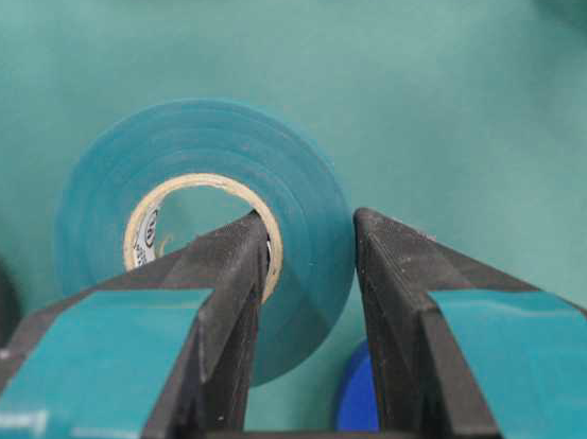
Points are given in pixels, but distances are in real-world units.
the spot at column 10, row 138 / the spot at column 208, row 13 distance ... 7.9 centimeters
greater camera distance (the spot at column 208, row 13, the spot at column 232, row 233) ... the spot at column 208, row 13
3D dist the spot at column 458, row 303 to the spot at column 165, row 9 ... 17.5 centimeters
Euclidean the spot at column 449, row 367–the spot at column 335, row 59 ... 17.3 centimeters
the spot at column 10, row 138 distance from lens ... 22.2 centimeters
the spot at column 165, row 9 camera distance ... 22.7 centimeters
